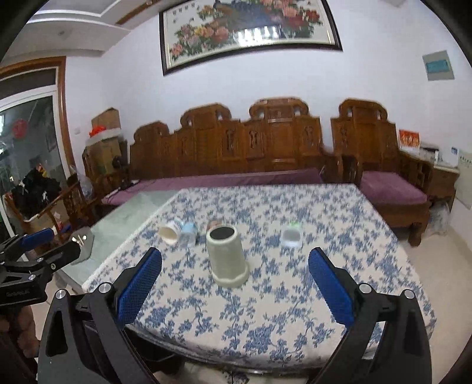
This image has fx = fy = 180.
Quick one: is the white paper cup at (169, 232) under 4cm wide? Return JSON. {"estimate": false}
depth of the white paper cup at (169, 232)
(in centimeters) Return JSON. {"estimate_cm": 57.8}
